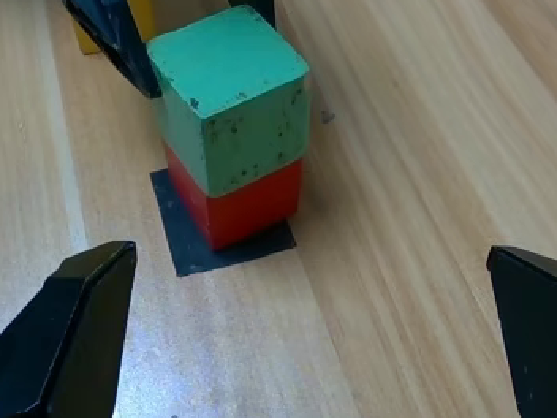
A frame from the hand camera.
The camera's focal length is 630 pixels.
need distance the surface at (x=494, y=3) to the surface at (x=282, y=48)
17.8 cm.
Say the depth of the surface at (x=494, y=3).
33.3 cm.
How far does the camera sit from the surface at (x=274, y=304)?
23.7 cm.
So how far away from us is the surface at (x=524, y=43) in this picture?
31.6 cm.
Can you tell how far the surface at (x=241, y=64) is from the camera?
20.1 cm.
